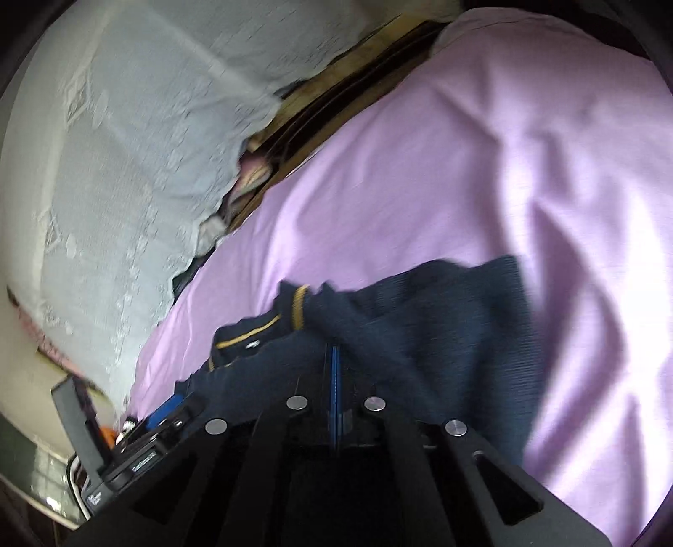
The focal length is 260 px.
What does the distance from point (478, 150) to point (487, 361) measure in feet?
0.40

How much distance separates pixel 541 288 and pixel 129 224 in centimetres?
74.8

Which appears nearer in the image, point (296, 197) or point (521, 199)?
point (521, 199)

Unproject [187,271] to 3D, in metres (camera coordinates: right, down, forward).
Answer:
(-0.400, -0.041, 0.603)

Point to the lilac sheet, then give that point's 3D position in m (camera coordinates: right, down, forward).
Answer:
(504, 147), at (0.093, -0.078, 0.107)

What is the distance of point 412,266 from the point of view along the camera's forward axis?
139mm

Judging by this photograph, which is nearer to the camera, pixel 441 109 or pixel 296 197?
pixel 441 109

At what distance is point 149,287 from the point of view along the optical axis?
0.61m

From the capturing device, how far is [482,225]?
11.3 cm

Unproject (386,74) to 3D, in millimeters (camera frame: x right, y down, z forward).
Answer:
(84, -369, 333)

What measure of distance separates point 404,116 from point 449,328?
18.9cm

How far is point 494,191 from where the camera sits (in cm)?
10.9

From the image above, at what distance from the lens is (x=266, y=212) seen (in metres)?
0.30

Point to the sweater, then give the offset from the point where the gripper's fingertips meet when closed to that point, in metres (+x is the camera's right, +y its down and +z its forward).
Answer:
[442, 319], offset (0.038, -0.024, -0.037)

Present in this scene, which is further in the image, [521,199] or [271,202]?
[271,202]

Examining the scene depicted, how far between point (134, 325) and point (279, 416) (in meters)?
0.92

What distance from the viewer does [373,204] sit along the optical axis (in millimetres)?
180

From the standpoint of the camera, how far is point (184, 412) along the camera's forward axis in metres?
0.17

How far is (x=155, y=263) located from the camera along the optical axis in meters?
0.57
